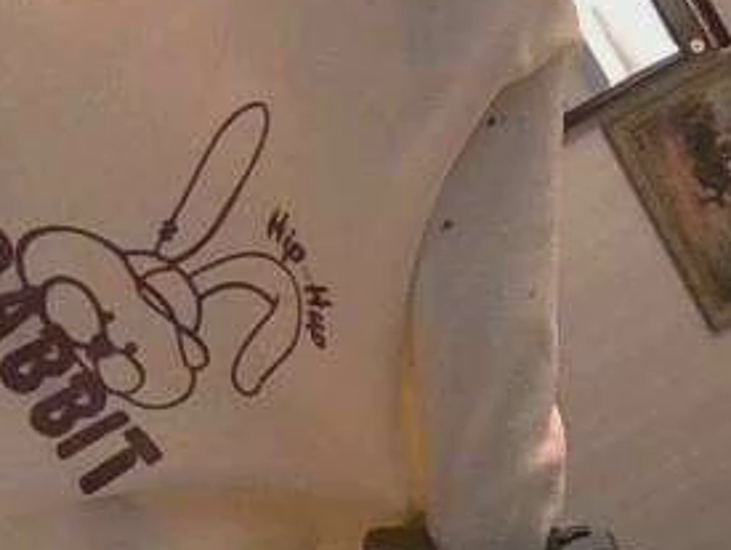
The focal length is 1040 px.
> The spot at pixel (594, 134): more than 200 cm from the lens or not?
yes
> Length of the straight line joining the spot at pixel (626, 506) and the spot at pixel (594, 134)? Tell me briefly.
That's roughly 130 cm.
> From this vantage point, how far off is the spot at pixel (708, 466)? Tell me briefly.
Roughly 352 cm from the viewpoint.
